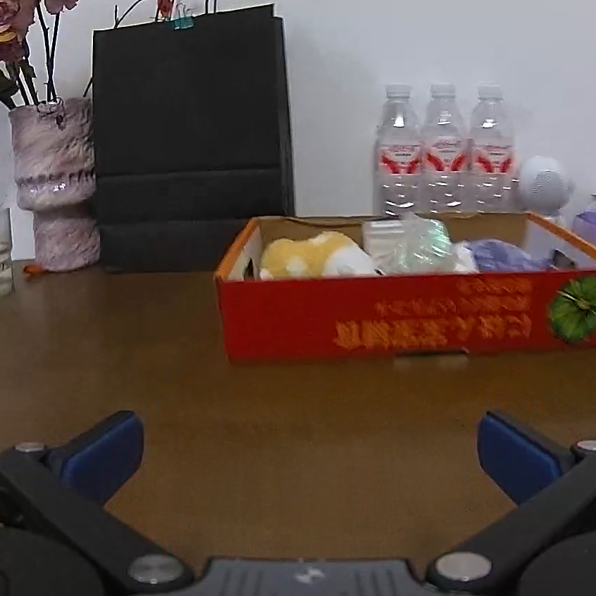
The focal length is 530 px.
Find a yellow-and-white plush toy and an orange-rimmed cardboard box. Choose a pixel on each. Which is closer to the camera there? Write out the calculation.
Yellow-and-white plush toy: at (327, 253), depth: about 51.5 cm
Orange-rimmed cardboard box: at (559, 307), depth: about 37.7 cm
Compare the depths: 37.7 < 51.5
Answer: orange-rimmed cardboard box
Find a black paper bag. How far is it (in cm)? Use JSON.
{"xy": [191, 110], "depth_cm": 59.6}
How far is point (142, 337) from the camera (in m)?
0.458
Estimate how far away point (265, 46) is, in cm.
56.4
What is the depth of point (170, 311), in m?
0.516
